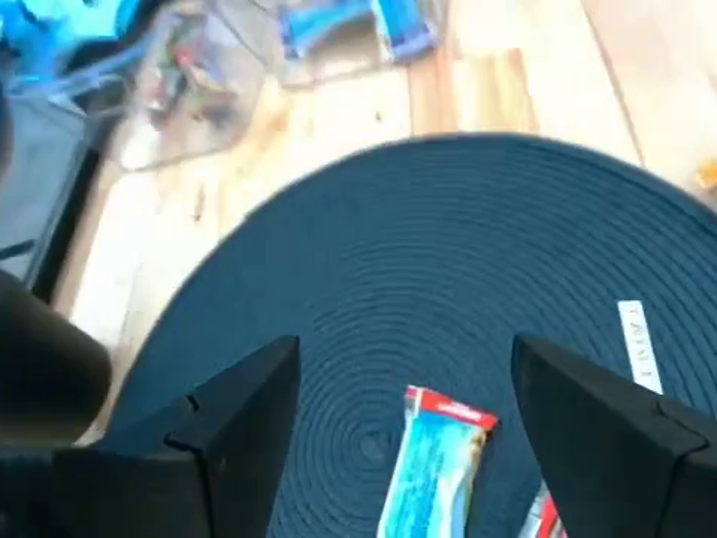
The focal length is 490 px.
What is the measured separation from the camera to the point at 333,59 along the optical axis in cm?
40.8

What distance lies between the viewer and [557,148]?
27.5cm

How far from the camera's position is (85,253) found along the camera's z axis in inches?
16.75

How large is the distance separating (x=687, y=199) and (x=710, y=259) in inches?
1.34

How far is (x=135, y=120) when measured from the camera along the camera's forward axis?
504mm

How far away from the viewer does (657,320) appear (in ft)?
0.693

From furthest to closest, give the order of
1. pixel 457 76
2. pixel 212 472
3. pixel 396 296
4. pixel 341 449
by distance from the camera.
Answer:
pixel 457 76 > pixel 396 296 > pixel 341 449 > pixel 212 472

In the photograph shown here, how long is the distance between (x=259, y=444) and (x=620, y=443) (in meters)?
0.054

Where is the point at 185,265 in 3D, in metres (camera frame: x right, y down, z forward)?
(-0.129, -0.003, 0.363)

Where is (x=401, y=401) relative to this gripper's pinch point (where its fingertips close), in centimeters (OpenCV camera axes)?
(1.0, 4.6, 13.2)

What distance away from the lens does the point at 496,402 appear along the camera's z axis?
222 mm

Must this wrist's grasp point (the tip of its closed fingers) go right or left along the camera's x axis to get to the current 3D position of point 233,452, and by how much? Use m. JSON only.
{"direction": "left", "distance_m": 0.029}

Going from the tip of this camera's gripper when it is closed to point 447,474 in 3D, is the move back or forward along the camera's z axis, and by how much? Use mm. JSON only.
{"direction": "forward", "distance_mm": 91}

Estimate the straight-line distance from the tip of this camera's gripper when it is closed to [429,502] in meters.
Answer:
0.117

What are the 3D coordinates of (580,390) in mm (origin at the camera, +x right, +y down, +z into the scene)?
(35, 19, 76)

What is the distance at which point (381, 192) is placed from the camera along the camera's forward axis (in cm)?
31.4

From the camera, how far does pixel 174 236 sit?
385 millimetres

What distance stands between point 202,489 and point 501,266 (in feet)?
0.714

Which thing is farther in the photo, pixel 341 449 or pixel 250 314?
pixel 250 314

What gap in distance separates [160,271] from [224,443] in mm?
333

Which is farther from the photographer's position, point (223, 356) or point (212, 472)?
point (223, 356)

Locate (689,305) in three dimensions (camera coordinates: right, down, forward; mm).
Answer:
(145, 16, 208)

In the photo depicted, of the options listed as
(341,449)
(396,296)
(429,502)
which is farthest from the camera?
(396,296)

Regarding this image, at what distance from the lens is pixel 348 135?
0.356 metres

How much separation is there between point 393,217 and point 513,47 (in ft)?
0.495

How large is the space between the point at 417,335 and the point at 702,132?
18.1cm

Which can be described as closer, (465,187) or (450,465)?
(450,465)
